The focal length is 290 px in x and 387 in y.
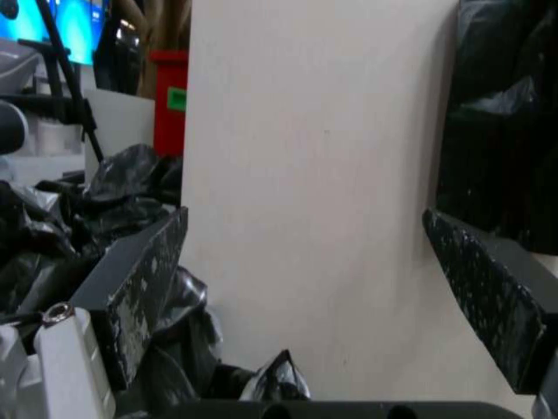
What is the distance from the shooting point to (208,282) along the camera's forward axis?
593 millimetres

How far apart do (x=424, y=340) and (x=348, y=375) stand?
0.15 metres

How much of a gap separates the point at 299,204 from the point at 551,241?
1.280 ft

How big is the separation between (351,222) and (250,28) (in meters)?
0.32

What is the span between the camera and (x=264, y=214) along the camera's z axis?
0.55m

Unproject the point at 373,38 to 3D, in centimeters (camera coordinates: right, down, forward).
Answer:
(15.9, -21.4, 46.7)

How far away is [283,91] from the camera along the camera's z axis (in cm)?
51.0

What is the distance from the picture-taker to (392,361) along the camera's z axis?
53.1 cm

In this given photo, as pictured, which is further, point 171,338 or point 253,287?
point 253,287

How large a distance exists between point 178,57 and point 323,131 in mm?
403

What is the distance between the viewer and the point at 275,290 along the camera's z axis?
564 millimetres

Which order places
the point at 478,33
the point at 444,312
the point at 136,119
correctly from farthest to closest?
the point at 136,119
the point at 444,312
the point at 478,33

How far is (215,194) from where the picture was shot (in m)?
0.56

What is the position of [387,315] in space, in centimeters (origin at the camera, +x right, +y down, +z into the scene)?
(20.4, 14.7, 52.3)

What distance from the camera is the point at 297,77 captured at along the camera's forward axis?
0.50m

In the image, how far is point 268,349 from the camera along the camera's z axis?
0.58 meters

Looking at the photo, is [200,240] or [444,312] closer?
[444,312]

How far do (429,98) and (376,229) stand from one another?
0.606 feet

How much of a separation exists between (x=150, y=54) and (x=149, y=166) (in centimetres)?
23.8

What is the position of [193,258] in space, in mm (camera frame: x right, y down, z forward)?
(-176, 75, 594)

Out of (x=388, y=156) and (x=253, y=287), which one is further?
(x=253, y=287)

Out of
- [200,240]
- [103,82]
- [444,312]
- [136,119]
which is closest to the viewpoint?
[444,312]

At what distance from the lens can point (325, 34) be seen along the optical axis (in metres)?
0.48
